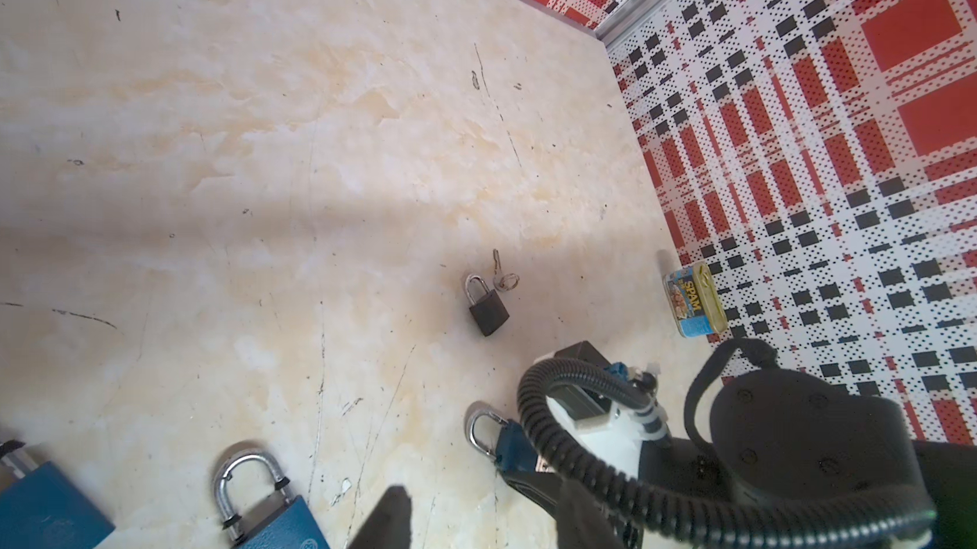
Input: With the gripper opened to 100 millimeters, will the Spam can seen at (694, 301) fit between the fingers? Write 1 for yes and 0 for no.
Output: 1
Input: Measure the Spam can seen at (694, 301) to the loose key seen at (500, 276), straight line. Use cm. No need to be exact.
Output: Straight line: 35 centimeters.
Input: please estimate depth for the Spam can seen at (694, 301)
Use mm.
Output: 574 millimeters from the camera.
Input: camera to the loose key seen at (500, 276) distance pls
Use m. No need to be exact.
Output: Estimated at 0.38 meters.
